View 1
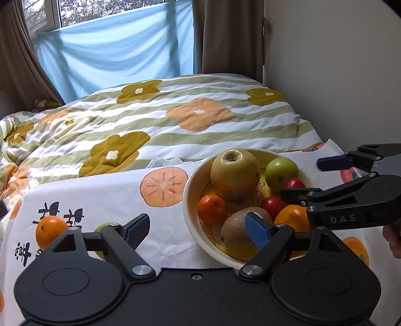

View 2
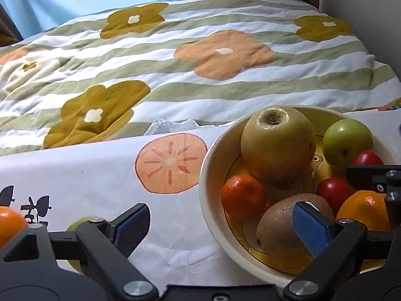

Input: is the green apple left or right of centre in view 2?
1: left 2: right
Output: 2
